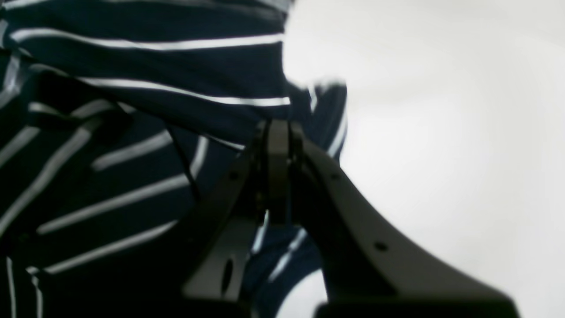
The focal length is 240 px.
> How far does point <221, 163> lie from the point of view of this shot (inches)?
about 5.7 in
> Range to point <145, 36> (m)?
about 0.139 m
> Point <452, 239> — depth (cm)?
about 16.8 cm
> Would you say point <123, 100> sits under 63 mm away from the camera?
no
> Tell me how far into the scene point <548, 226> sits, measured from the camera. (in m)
about 0.168 m
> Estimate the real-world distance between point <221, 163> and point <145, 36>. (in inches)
about 3.4 in
